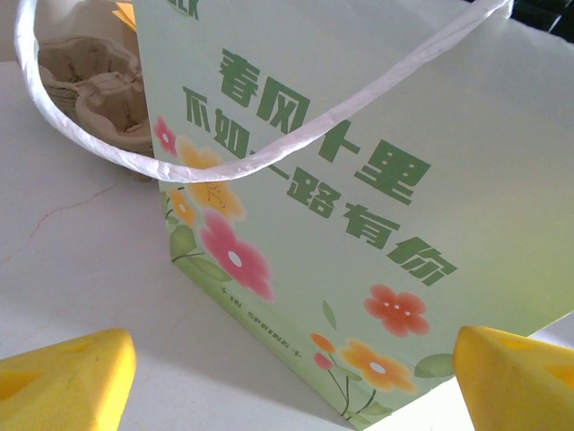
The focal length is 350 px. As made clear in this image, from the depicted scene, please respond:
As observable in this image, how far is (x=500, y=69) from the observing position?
8.2cm

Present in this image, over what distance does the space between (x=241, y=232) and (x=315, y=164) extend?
84 millimetres

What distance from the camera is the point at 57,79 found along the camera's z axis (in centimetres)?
39.9

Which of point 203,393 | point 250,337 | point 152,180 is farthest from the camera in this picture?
point 152,180

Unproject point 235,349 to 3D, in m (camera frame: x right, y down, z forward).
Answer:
(-0.041, 0.107, 0.279)

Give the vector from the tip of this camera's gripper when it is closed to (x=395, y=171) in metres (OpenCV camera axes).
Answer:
(0.034, -0.049, 0.022)

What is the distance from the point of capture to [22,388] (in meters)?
0.07

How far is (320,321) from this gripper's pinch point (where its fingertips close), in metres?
0.11

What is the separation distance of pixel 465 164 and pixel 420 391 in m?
0.13

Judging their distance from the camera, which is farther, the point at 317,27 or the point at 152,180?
the point at 152,180

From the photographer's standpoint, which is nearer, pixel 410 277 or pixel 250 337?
pixel 410 277

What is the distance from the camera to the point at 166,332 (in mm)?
278

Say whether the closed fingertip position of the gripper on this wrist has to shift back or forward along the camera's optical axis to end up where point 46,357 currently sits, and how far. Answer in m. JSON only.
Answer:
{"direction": "back", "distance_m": 0.019}

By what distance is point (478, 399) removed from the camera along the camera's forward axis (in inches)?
3.28

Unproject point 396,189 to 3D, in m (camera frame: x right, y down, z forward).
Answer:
(0.037, -0.008, 0.118)

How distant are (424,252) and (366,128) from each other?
4.8 cm

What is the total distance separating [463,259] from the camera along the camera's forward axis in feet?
0.38

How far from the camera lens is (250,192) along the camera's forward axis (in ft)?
0.58

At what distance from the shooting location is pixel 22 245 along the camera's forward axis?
304mm

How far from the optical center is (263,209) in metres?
0.18

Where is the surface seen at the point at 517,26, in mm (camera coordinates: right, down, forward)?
(50, -41, 76)

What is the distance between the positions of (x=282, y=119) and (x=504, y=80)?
0.07 m

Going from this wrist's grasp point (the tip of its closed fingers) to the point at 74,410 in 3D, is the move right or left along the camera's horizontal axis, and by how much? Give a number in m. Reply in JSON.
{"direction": "left", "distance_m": 0.045}

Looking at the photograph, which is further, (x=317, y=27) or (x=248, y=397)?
(x=248, y=397)

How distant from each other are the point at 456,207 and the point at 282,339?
0.18m

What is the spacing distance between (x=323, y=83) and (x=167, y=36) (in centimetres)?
8.4

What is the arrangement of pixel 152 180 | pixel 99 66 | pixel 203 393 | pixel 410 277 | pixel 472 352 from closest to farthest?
pixel 472 352 < pixel 410 277 < pixel 203 393 < pixel 152 180 < pixel 99 66
